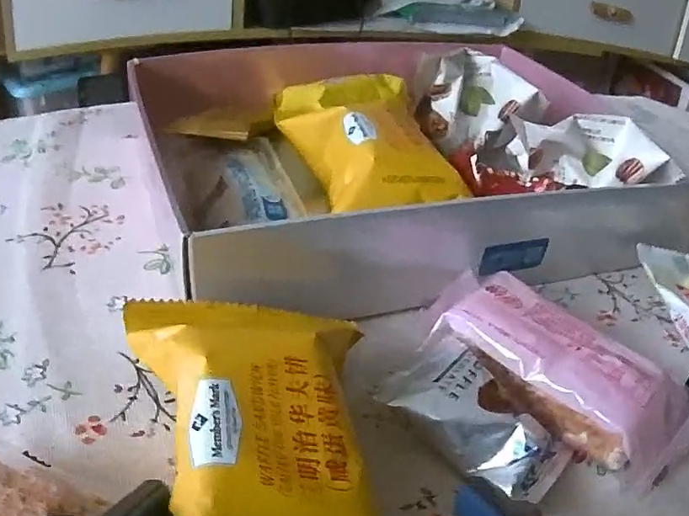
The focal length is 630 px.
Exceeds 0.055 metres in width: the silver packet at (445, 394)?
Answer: No
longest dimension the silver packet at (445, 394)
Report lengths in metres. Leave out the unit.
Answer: 0.057
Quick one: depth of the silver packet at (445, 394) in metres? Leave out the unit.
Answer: 0.181
